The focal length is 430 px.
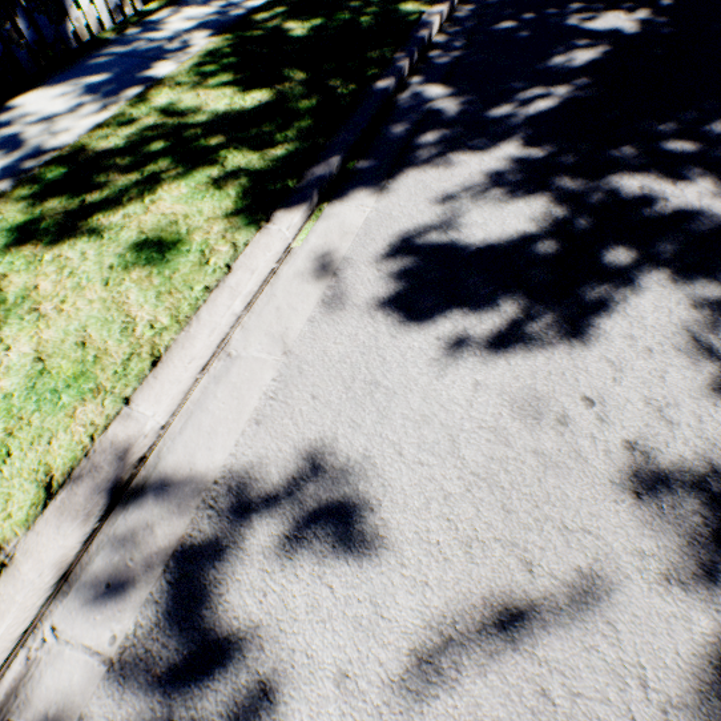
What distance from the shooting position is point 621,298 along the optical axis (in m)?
2.32

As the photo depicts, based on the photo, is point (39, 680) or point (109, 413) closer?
point (39, 680)

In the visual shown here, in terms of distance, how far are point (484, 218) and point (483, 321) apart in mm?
841

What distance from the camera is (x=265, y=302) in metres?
2.41

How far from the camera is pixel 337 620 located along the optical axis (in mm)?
1577

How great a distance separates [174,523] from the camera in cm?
177

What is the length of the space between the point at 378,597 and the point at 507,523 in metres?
0.58

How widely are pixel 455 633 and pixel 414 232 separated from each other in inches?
82.7

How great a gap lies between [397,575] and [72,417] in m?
1.58

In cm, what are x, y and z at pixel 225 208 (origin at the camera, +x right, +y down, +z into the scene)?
(-88, -100, 269)

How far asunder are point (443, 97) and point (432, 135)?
60 cm

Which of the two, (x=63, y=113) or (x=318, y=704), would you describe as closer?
(x=318, y=704)

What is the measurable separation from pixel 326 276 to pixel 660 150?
2594 millimetres

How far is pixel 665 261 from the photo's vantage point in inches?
96.7

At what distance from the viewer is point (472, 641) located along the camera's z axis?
1534 millimetres

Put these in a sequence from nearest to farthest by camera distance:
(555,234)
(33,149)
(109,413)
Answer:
(109,413)
(555,234)
(33,149)

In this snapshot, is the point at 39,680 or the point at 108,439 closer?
the point at 39,680

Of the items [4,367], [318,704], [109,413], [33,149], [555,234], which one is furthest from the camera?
[33,149]

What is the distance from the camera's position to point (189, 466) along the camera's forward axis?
6.24 feet

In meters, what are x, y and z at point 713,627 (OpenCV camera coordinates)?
(1.20, 0.90, 1.54)

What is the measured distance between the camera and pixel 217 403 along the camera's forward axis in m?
2.07

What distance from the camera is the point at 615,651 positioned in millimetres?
1509

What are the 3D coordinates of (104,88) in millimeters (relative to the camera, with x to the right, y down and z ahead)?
(-2350, -2500, 3711)
